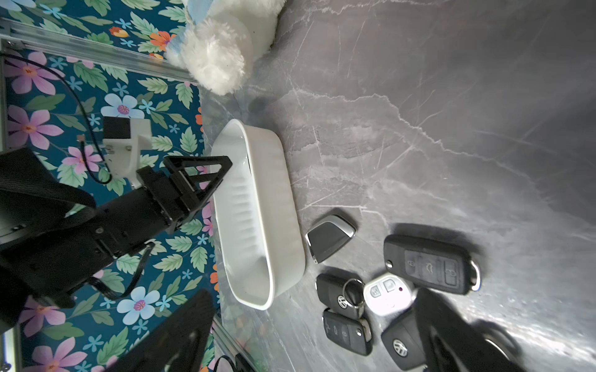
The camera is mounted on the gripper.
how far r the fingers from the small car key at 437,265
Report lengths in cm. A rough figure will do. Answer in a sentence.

The distance from the fingertips to the small car key at 437,265 is 12 centimeters.

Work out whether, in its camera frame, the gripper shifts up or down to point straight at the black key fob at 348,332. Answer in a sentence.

To point straight at the black key fob at 348,332, the robot's hand shifts in its camera picture down.

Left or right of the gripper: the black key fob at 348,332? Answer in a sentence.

To line up with the black key fob at 348,332, the gripper must shift right.

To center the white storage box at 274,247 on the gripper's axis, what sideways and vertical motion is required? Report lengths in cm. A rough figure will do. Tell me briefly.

Go 4 centimeters to the left and 9 centimeters down.

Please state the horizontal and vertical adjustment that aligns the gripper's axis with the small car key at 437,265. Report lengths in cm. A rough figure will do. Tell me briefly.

It's 10 centimeters to the right and 3 centimeters down.

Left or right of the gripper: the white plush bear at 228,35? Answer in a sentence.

Relative to the gripper, the white plush bear at 228,35 is on the left.

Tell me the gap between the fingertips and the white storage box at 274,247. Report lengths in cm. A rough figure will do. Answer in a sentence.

Measured at the fingertips, my distance to the white storage box at 274,247 is 16 centimeters.

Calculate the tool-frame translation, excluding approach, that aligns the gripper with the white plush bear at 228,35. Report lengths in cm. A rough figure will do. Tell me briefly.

It's 8 centimeters to the left and 12 centimeters up.

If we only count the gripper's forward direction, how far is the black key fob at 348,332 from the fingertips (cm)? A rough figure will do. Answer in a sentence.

The along-axis distance from the fingertips to the black key fob at 348,332 works out to 7 centimeters.

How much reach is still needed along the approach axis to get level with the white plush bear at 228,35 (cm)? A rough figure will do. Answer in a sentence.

The approach-axis offset between the TCP and the white plush bear at 228,35 is 18 centimeters.

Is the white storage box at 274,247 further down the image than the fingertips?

No.

